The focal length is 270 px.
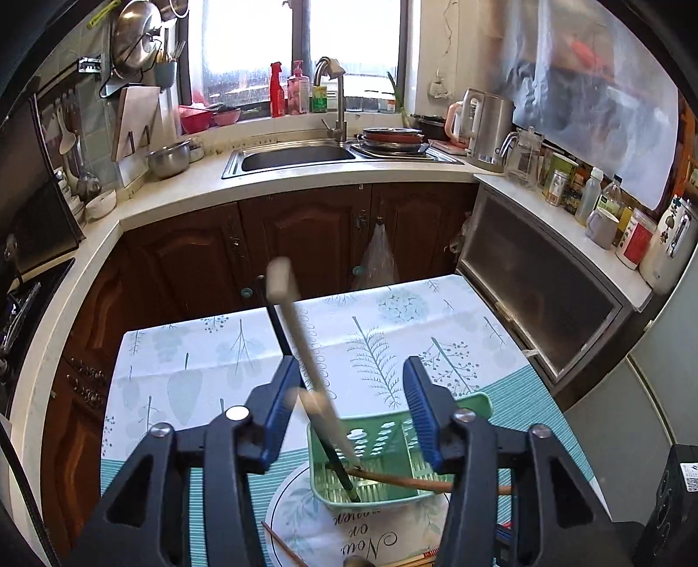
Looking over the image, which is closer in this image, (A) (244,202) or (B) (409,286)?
(B) (409,286)

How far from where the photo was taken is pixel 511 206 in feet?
2.06

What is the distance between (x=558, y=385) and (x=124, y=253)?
123.4cm

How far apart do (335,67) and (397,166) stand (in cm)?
45.5

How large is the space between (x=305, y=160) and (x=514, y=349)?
29.43 inches

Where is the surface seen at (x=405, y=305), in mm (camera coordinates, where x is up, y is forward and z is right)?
(-15, 437, 96)

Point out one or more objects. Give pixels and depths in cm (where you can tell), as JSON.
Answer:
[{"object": "sink", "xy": [297, 157], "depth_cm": 77.5}, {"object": "pale chopstick", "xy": [306, 349]}, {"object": "black chopstick", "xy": [336, 467]}, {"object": "green utensil basket", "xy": [476, 402], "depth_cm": 17.0}]

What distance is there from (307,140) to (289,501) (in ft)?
3.93

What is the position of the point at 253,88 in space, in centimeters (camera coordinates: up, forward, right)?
(94.5, 89.4, -42.8)

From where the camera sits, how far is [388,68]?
94.8cm

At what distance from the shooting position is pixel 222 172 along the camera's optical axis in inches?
26.62

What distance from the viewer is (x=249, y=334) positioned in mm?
382

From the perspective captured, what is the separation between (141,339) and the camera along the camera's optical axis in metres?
0.36

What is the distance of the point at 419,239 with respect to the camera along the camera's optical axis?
875 mm

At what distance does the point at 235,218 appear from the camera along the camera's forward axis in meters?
0.63

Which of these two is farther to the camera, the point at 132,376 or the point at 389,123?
the point at 389,123

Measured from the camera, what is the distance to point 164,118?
67.9 centimetres

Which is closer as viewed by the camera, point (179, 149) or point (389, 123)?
point (179, 149)
